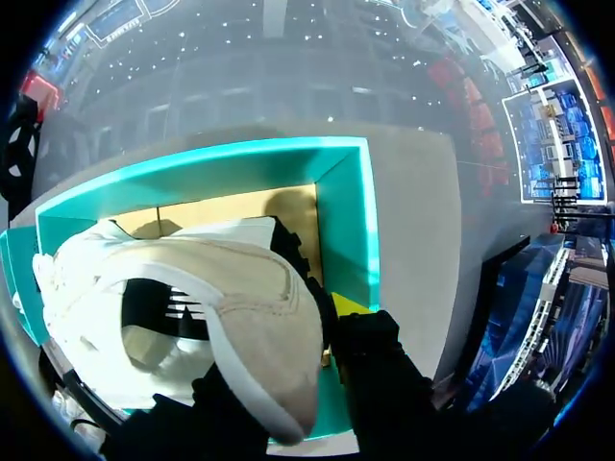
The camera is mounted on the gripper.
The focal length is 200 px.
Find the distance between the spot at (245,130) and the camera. 9.4 inches
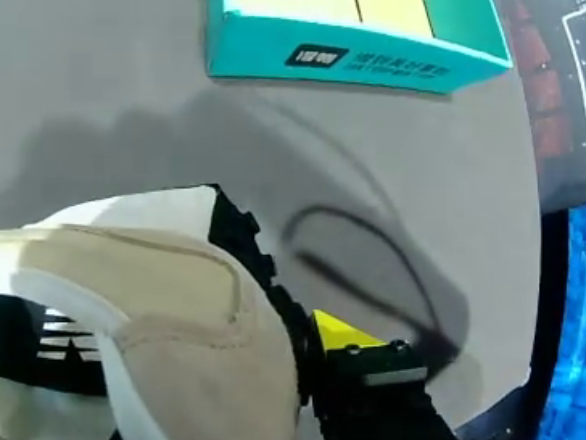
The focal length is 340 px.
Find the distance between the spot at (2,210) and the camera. 11.1 inches
